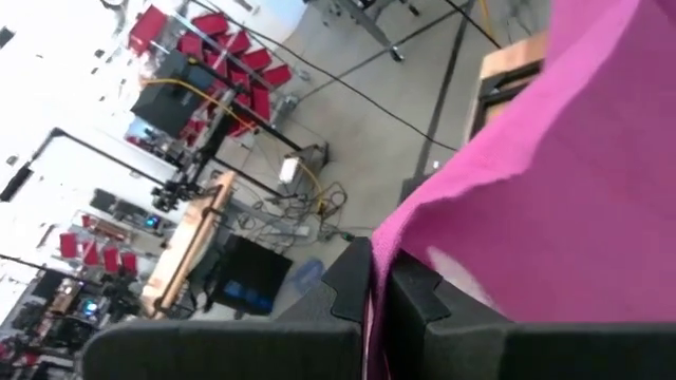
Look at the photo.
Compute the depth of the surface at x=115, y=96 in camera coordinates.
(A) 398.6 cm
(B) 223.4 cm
(A)
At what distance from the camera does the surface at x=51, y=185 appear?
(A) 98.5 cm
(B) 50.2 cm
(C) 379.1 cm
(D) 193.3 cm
(C)
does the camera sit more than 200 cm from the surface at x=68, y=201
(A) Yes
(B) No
(A)
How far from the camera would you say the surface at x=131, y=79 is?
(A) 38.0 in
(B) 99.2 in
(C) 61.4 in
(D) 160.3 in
(D)
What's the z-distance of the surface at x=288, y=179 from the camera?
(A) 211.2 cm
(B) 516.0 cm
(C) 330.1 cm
(C)
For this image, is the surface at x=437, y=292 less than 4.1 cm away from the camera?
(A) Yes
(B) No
(B)
